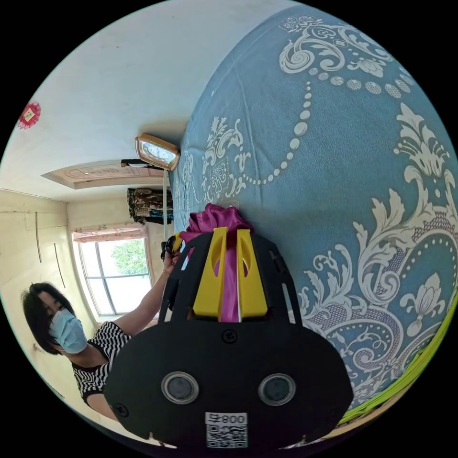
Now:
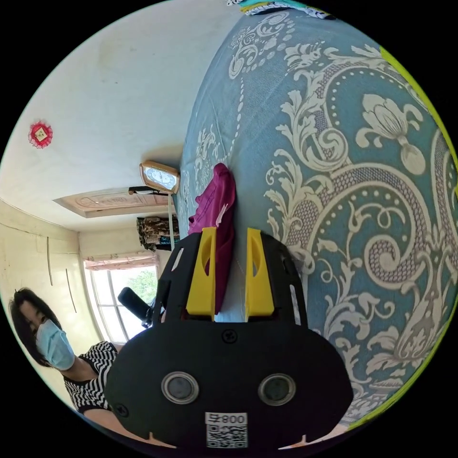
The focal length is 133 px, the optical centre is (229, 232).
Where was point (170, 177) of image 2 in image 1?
[169, 154]
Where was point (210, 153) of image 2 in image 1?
[231, 157]
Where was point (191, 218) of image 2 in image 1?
[194, 214]
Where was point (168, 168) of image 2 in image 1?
[167, 144]
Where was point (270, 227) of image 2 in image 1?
[300, 299]
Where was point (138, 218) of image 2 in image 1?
[129, 189]
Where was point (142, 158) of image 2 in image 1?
[139, 131]
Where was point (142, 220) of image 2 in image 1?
[133, 192]
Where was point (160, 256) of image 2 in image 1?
[149, 229]
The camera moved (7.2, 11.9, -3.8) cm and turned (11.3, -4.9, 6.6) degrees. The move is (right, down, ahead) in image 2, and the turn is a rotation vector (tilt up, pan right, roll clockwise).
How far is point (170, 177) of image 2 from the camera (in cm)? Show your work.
In image 1: (169, 154)
Lens distortion: too large to triangulate
Depth by eye: about 113.2 cm
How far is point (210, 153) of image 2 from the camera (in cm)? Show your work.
In image 1: (231, 157)
Lens distortion: too large to triangulate
Depth by eye: about 36.9 cm
